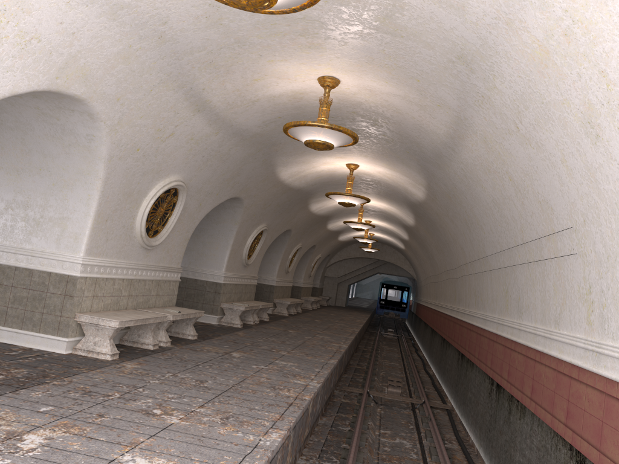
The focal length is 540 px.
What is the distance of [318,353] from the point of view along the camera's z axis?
1028 cm

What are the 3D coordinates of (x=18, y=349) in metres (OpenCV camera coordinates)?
(-3.55, 1.43, 6.54)

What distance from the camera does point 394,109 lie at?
24.6 ft

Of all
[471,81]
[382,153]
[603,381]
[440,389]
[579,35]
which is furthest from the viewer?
[440,389]

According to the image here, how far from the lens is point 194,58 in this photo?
6031 millimetres

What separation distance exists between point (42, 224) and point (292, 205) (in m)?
8.55

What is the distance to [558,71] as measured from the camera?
385 centimetres

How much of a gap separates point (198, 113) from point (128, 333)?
11.3 feet

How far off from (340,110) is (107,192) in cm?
364

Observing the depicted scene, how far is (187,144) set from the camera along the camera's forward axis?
7.87 metres

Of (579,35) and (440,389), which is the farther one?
(440,389)

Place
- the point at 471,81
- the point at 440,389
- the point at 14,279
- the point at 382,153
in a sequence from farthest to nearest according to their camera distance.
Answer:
the point at 440,389, the point at 382,153, the point at 14,279, the point at 471,81

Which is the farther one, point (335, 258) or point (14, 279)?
point (335, 258)

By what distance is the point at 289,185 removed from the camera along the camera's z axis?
12.9 m

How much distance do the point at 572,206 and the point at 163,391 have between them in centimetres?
433

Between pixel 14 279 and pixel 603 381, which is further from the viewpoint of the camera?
pixel 14 279

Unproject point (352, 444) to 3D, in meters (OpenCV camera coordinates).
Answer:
(0.60, 2.95, 7.45)

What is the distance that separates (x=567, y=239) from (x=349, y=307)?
2815 cm

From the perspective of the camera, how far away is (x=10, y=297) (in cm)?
689

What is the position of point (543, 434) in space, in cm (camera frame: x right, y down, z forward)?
(250, 217, 573)

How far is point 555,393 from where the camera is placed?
5232 millimetres

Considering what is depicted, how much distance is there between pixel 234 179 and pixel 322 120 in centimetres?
372

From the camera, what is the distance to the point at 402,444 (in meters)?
9.05
